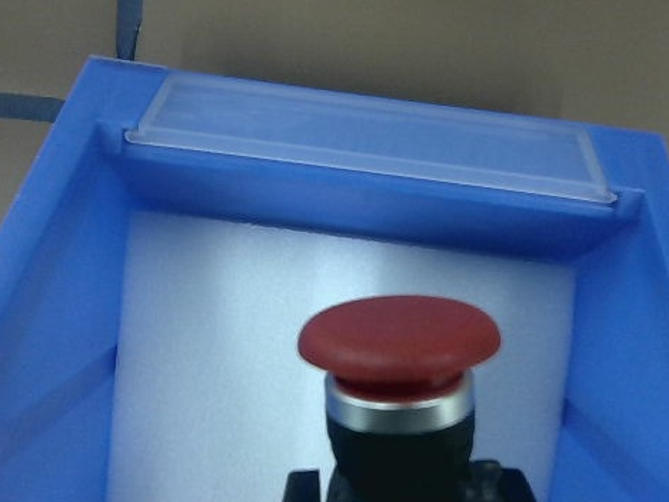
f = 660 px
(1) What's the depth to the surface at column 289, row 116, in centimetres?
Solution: 22.2 cm
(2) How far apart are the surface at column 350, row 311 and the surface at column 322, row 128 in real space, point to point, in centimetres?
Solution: 8.9 cm
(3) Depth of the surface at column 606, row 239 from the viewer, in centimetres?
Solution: 22.8 cm
